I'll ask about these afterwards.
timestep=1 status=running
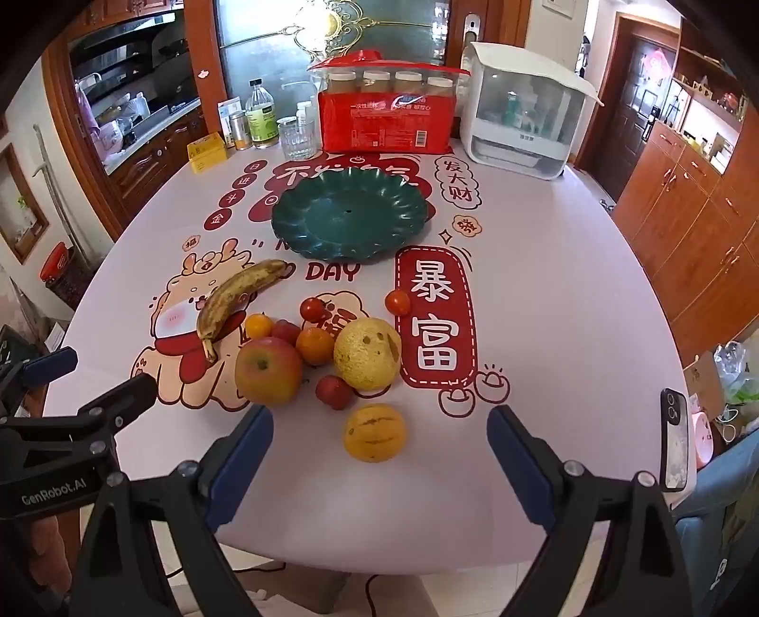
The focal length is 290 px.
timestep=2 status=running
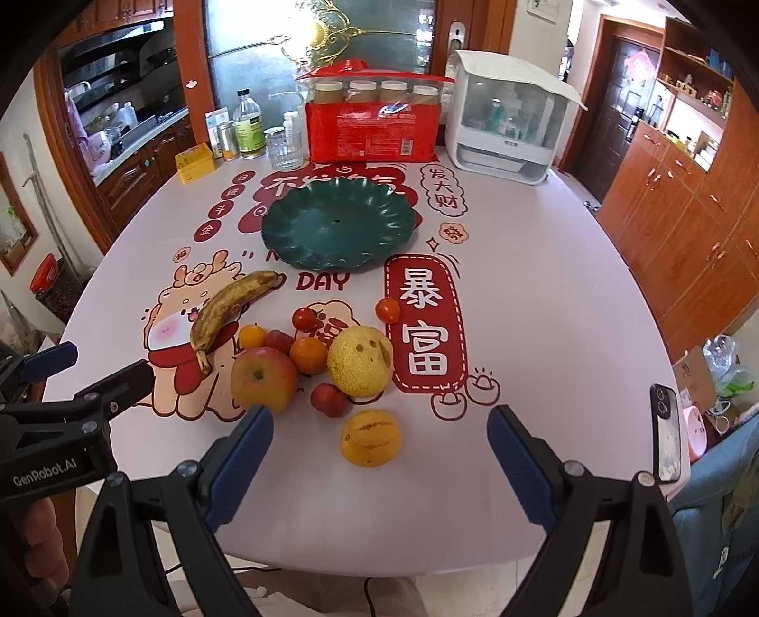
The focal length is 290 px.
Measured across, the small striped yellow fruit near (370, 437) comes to five centimetres.
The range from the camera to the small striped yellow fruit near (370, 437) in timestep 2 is twenty-two centimetres.
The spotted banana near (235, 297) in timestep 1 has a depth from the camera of thirty-two centimetres.
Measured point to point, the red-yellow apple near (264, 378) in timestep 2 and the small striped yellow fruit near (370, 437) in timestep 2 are eleven centimetres apart.
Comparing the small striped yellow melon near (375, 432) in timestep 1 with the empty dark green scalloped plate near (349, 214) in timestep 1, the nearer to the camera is the small striped yellow melon.
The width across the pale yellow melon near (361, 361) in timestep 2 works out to six centimetres.
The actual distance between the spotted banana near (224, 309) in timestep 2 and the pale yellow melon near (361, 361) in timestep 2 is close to nineteen centimetres.
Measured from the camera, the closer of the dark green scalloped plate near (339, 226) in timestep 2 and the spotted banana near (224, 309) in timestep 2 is the spotted banana.
